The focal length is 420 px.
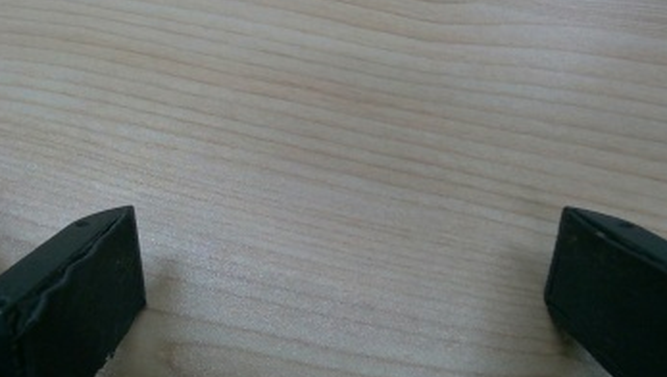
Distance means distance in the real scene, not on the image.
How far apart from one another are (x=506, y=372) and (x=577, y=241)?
0.03m

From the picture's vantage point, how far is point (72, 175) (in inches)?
4.14

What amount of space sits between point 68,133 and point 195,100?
0.04 m

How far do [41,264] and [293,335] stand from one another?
51mm

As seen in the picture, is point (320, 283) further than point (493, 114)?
No

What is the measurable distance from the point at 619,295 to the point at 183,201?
0.302ft

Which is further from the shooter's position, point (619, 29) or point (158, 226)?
point (619, 29)

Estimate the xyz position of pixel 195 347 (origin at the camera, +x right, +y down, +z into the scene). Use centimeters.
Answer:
(-3.0, 3.4, 8.8)

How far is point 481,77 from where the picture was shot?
0.418 ft

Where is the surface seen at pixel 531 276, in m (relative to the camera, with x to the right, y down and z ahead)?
(0.046, 0.020, 0.100)

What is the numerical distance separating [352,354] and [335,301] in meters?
0.01

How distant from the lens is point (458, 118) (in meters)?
0.12

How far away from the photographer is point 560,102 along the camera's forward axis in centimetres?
12.4

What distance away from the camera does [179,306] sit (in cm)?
9.1

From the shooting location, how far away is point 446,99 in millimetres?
123

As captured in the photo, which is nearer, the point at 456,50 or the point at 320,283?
the point at 320,283

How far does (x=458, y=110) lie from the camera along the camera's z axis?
12.1 cm

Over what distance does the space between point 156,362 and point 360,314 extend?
4.5cm

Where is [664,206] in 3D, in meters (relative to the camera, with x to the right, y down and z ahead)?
(0.083, 0.005, 0.111)

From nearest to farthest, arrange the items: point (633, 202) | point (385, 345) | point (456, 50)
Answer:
point (385, 345), point (633, 202), point (456, 50)

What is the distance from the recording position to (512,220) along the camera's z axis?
10.6 centimetres

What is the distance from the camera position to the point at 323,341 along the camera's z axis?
9.0cm

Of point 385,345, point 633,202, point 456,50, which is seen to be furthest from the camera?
point 456,50
